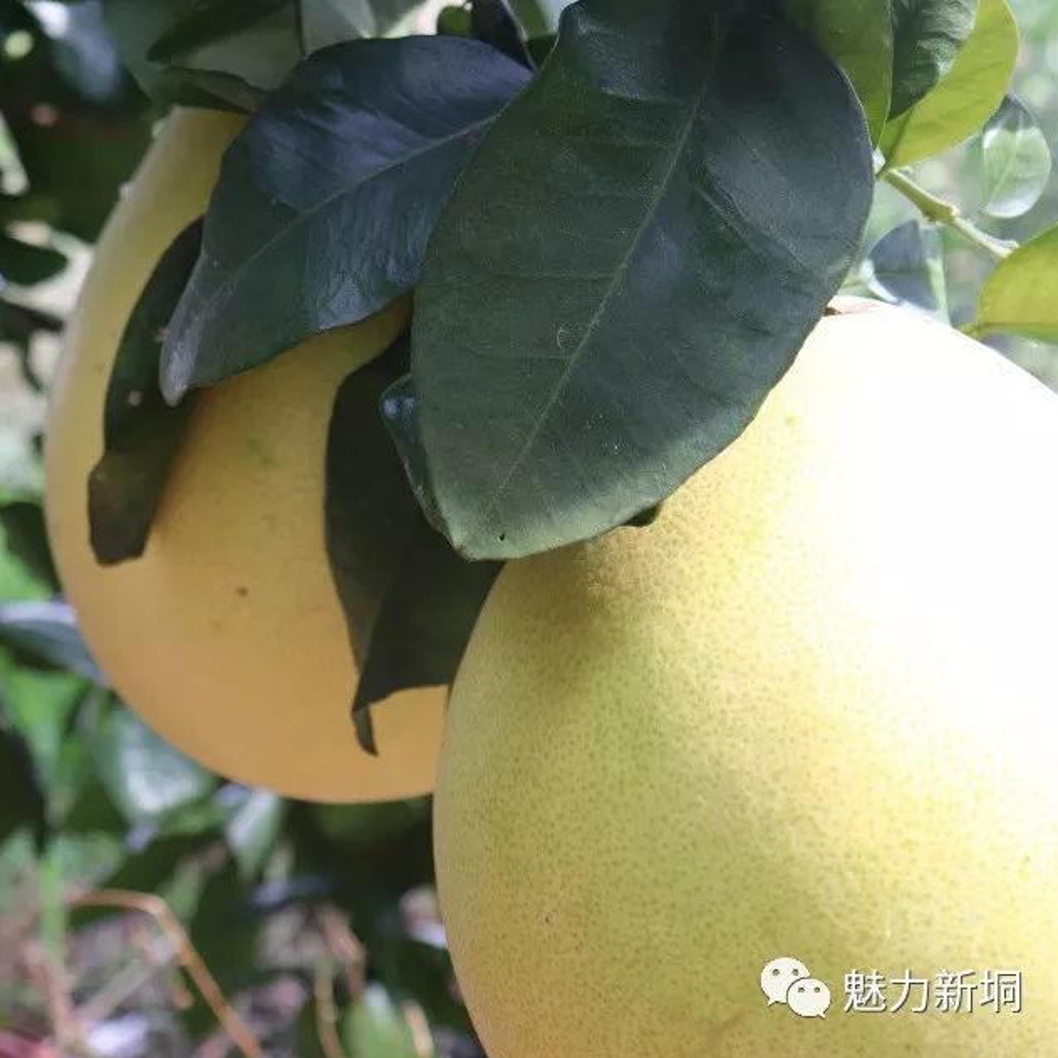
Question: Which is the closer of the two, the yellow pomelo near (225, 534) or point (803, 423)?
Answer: Point (803, 423), by the look of it.

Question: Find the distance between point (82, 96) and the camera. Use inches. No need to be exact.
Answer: Somewhere near 39 in.

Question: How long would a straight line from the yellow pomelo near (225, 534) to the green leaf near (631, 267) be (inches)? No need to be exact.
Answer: Best guess: 7 in.

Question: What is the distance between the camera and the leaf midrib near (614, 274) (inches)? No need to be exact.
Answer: About 21 in.

